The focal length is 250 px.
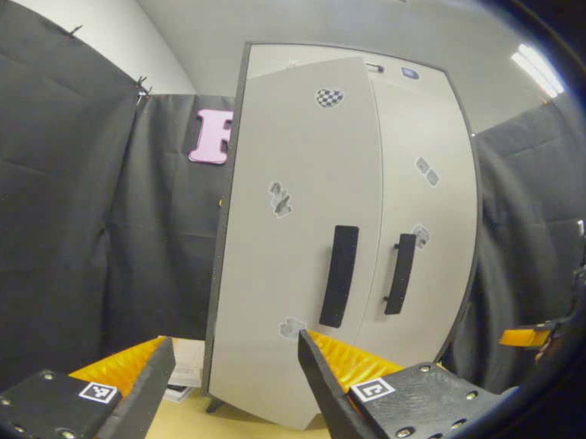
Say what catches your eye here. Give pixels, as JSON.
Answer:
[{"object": "shoe cabinet", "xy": [350, 241]}]

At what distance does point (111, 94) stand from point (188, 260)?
102.3 centimetres

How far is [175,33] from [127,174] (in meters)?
1.865

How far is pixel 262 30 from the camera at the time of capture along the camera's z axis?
1.557 metres

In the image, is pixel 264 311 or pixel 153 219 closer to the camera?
pixel 264 311

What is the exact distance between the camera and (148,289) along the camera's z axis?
2.931 feet

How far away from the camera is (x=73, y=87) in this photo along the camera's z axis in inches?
21.79

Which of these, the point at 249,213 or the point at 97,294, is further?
the point at 97,294

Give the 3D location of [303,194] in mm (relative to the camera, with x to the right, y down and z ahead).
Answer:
(18, -45, 394)

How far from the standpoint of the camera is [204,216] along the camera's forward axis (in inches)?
39.51

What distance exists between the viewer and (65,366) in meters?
0.480

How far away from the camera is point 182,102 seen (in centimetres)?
105.9

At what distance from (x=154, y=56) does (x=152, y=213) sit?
66.85 inches

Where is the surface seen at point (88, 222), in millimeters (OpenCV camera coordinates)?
(-838, 21, 751)

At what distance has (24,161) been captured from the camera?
405 millimetres

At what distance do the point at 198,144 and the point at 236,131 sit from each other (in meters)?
0.710

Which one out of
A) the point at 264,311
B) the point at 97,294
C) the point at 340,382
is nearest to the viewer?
the point at 340,382

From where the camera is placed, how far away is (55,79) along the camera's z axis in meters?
0.439
